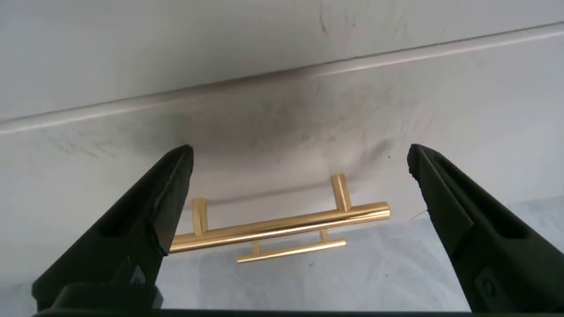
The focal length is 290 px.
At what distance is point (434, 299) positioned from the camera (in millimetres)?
606

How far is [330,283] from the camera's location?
644 millimetres

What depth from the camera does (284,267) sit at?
67.1 cm

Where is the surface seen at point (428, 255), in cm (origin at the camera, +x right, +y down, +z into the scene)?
(33.5, 22.2, 64.4)

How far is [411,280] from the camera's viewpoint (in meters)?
0.63

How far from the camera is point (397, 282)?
62.9 cm

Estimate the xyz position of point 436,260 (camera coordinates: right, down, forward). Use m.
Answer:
(0.350, 0.230, 0.638)

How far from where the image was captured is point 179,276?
688mm

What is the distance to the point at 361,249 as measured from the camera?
66.4 centimetres

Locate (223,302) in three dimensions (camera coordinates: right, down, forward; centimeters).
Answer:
(-12.5, 32.3, 63.6)

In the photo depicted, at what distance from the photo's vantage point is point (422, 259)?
2.106ft

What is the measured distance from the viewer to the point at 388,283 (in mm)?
629
